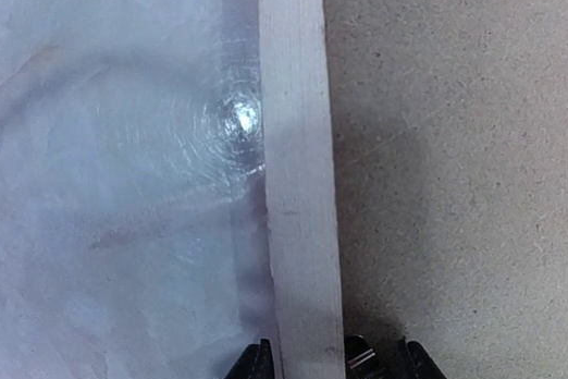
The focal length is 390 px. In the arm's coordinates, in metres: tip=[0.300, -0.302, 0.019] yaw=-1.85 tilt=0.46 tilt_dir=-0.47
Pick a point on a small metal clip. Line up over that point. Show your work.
Small metal clip: at (363, 364)
Where the gripper would land: (332, 360)
Gap right in the picture ≈ 0.008 m
Gap up in the picture ≈ -0.003 m
Picture right, in the arm's axes = (cos(yaw), sin(yaw)) = (cos(-1.85), sin(-1.85)) = (-0.276, -0.961)
Picture up, in the arm's axes = (-sin(yaw), cos(yaw)) = (0.961, -0.276)
Move = gap right × picture right + gap up × picture up = 0.008 × (-0.276, -0.961) + (-0.003) × (0.961, -0.276) = (-0.005, -0.007) m
Goal = tip + move = (0.300, -0.302) + (-0.005, -0.007) = (0.295, -0.309) m
Length of the move = √((-0.005)² + (-0.007)²) = 0.009 m
Lined up to begin with (within 0.02 m)? 0.009 < 0.02, so yes
